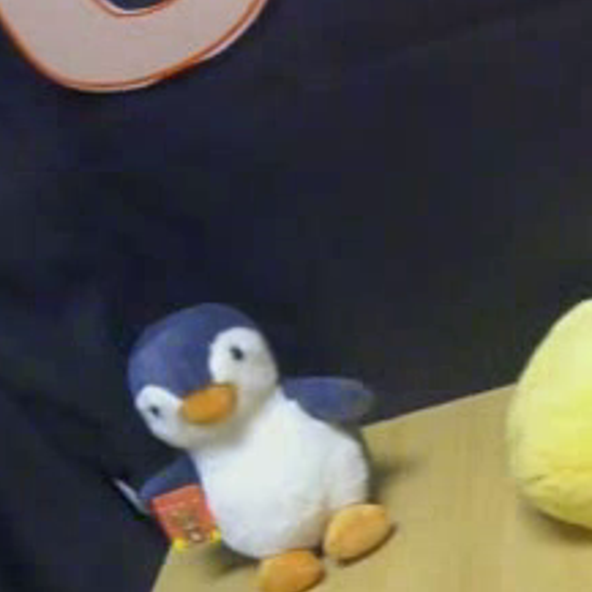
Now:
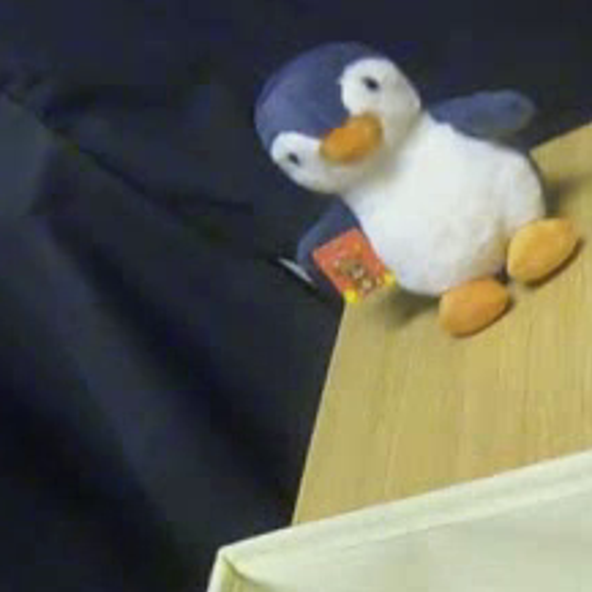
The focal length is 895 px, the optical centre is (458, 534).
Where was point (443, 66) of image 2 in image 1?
[302, 331]
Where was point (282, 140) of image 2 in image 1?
[147, 392]
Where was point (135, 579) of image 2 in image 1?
out of view
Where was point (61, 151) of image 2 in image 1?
out of view
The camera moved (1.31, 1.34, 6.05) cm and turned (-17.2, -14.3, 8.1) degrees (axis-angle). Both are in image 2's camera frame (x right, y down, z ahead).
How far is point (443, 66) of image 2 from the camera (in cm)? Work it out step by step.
Same point in image 1: (302, 331)
Lens distortion: too large to triangulate
Depth ≈ 65.5 cm
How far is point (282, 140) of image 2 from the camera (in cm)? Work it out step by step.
Same point in image 1: (147, 392)
Lens distortion: too large to triangulate
Depth ≈ 45.8 cm
